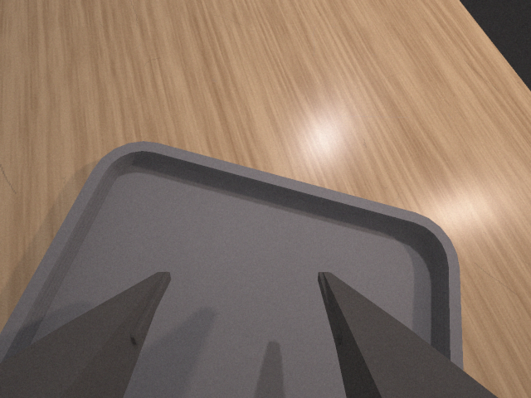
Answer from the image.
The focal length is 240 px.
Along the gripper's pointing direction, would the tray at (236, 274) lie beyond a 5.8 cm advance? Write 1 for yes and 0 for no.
0
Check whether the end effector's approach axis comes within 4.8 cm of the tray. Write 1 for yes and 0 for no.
1
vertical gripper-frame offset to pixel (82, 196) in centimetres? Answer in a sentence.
Jog 2.2 cm up.
